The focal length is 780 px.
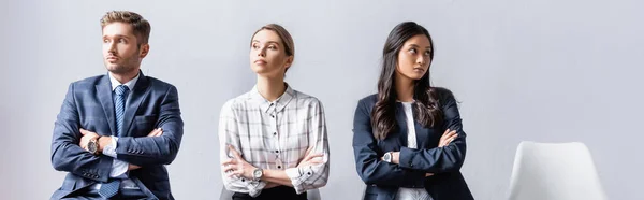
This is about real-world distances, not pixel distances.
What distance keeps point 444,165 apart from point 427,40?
0.58 meters

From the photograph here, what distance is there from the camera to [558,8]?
457 cm

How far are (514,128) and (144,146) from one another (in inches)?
91.9

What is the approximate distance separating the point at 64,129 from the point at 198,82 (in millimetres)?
1265

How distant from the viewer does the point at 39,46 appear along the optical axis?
14.5ft

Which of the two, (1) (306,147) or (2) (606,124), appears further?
(2) (606,124)

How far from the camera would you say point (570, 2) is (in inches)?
180

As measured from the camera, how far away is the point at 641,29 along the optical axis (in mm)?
4602

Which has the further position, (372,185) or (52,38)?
(52,38)

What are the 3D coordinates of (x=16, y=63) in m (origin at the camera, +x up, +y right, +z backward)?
(0.20, -1.73, -4.42)

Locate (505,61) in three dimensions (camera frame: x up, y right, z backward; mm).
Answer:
(222, 1068, -4551)

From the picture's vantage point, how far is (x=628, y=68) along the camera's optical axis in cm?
461

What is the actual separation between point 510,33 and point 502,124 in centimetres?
53

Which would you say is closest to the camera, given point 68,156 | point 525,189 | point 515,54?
point 68,156

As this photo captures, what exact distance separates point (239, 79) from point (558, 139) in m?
1.90

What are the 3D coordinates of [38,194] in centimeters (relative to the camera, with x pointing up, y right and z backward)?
(-53, -162, -444)

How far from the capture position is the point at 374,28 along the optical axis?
448 centimetres

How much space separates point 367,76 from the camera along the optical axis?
4496mm

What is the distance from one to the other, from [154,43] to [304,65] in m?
0.86

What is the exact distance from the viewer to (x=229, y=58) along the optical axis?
175 inches

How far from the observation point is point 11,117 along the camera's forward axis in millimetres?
4453

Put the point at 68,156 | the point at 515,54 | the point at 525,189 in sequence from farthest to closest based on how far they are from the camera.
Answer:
1. the point at 515,54
2. the point at 525,189
3. the point at 68,156

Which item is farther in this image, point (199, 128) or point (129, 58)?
point (199, 128)
